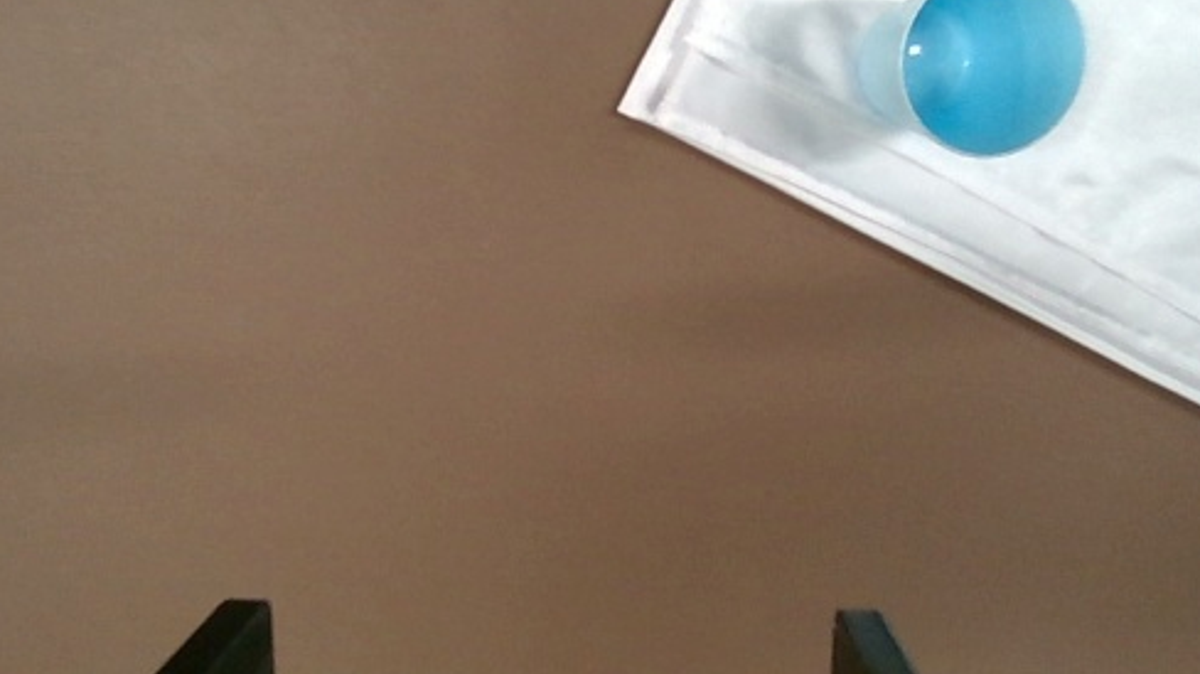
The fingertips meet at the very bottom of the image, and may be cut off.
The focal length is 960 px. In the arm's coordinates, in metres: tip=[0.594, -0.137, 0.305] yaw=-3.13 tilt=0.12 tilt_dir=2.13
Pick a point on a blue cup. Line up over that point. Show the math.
Blue cup: pixel (970, 62)
Spot straight below the gripper: (553, 299)
Offset right in the picture ≈ 0.195 m
Offset up in the picture ≈ 0.110 m
Picture right, in the arm's axes = (cos(yaw), sin(yaw)) = (cos(-3.13), sin(-3.13)) = (-1.000, -0.012)
Picture up, in the arm's axes = (-sin(yaw), cos(yaw)) = (0.012, -1.000)
Move = offset right × picture right + offset up × picture up = 0.195 × (-1.000, -0.012) + 0.110 × (0.012, -1.000) = (-0.194, -0.112) m
Goal = tip + move = (0.594, -0.137) + (-0.194, -0.112) = (0.400, -0.249) m
Length of the move = √((-0.194)² + (-0.112)²) = 0.224 m
Lined up already (within 0.02 m)? 0.224 ≥ 0.02, so no
